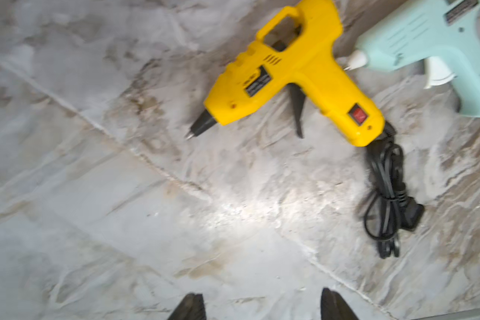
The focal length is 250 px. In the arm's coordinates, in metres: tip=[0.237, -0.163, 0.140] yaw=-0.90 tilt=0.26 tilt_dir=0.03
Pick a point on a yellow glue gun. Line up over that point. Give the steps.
Yellow glue gun: pixel (302, 67)
Going straight down, the gripper lands at: (241, 183)
Offset right in the picture: about 0.043 m
Offset up in the picture: about 0.087 m
Picture right, in the arm's axes = (cos(yaw), sin(yaw)) = (cos(-0.90), sin(-0.90)) = (0.622, -0.783)
Picture up, in the arm's axes = (-sin(yaw), cos(yaw)) = (0.783, 0.622)
Move = offset right * picture right + offset up * picture up = 0.043 * (0.622, -0.783) + 0.087 * (0.783, 0.622) = (0.095, 0.020) m
Target = tip + move = (0.237, -0.163) + (0.095, 0.020) = (0.332, -0.143) m
Distance to move = sqrt(0.095^2 + 0.020^2) = 0.097 m
Lined up before the move (within 0.02 m)? 0.097 >= 0.02, so no
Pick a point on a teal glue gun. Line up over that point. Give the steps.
Teal glue gun: pixel (430, 28)
Going straight down, the gripper lands at: (241, 183)
Offset right in the picture: about 0.133 m
Offset up in the picture: about 0.111 m
Picture right, in the arm's axes = (cos(yaw), sin(yaw)) = (cos(-0.90), sin(-0.90)) = (0.622, -0.783)
Picture up, in the arm's axes = (-sin(yaw), cos(yaw)) = (0.783, 0.622)
Move = offset right * picture right + offset up * picture up = 0.133 * (0.622, -0.783) + 0.111 * (0.783, 0.622) = (0.170, -0.035) m
Target = tip + move = (0.237, -0.163) + (0.170, -0.035) = (0.407, -0.198) m
Distance to move = sqrt(0.170^2 + (-0.035)^2) = 0.174 m
Lined up before the move (within 0.02 m)? 0.174 >= 0.02, so no
